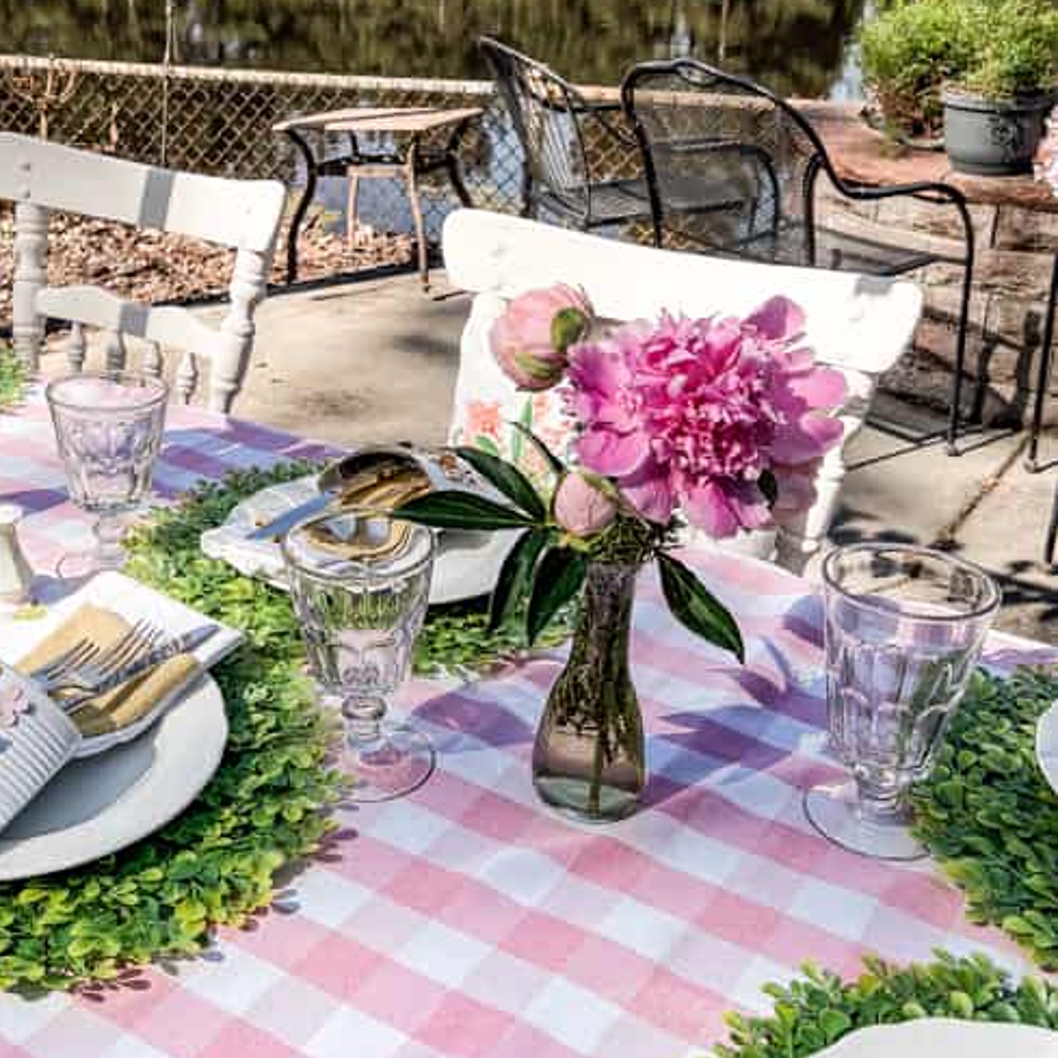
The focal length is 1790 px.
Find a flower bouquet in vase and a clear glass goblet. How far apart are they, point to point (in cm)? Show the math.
Flower bouquet in vase: at (635, 500), depth ~ 94.7 cm
Clear glass goblet: at (892, 682), depth ~ 103.9 cm
Difference in the image plane ~ 19.9 cm
Depth difference = 103.9 - 94.7 = 9.2 cm
Straight-line distance = sqrt(difference in the image plane**2 + depth difference**2) = sqrt(19.9**2 + 9.2**2) = 21.9 cm
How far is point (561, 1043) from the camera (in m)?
0.91
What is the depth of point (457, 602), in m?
1.32
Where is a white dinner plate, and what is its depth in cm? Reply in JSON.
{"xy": [76, 790], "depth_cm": 105.5}
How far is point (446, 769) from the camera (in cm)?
113.1
